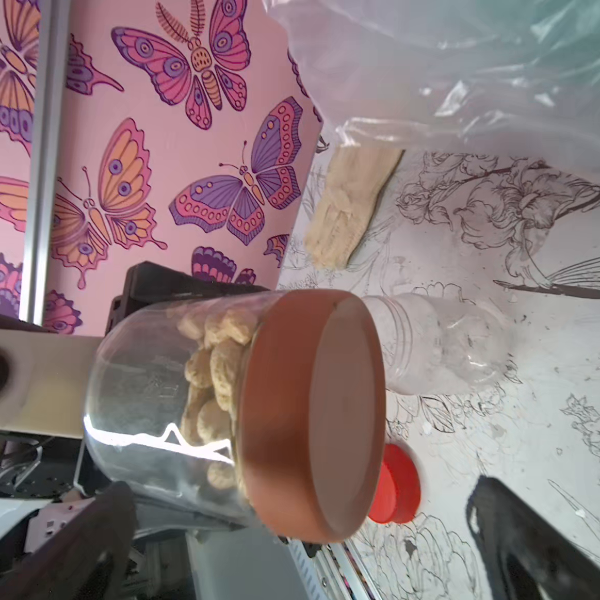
Question: Approach-axis distance from fingertips to the jar at (237, 414), please. I need it in inches.
Answer: 0.5 in

Question: The jar at (237, 414) sideways from the fingers: how far (inches)?
Answer: 0.8 in left

Question: How far are the gripper fingertips from the smooth brown lid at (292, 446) (inches)?
Answer: 0.6 in

Question: How much higher or lower than the tool line is the jar at (237, 414), as seen by the wrist camera (inches)?
Answer: 0.7 in up

